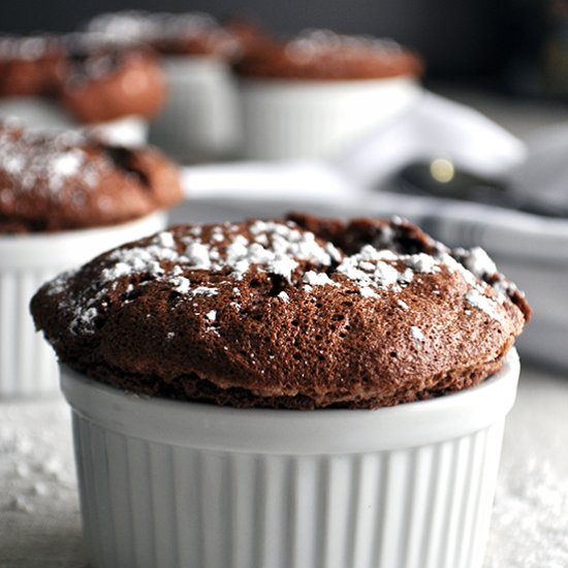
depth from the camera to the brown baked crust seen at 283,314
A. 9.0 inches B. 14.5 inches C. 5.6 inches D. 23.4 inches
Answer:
B. 14.5 inches
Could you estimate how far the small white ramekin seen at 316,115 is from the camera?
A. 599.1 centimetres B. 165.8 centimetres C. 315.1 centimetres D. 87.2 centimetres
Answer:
D. 87.2 centimetres
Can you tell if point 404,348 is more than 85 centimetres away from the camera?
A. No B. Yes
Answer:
A. No
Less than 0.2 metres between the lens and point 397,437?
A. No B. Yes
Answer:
A. No
